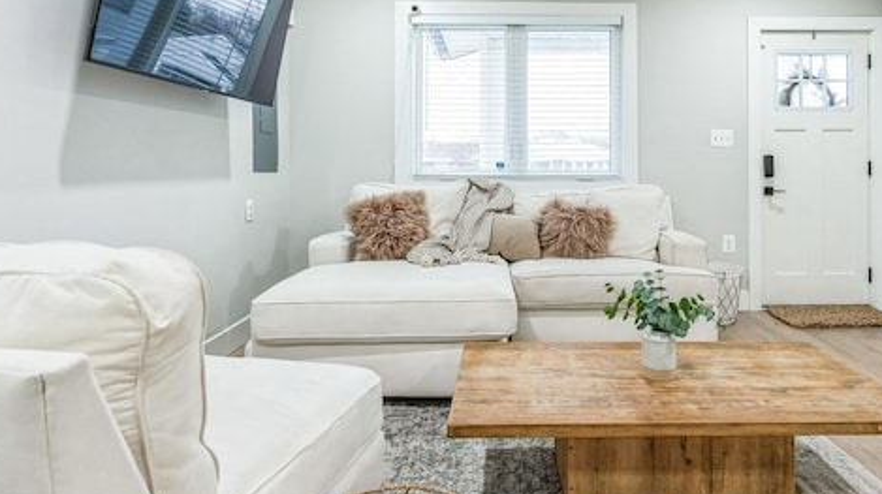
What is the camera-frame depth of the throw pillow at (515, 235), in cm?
320.3
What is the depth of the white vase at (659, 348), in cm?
176.5
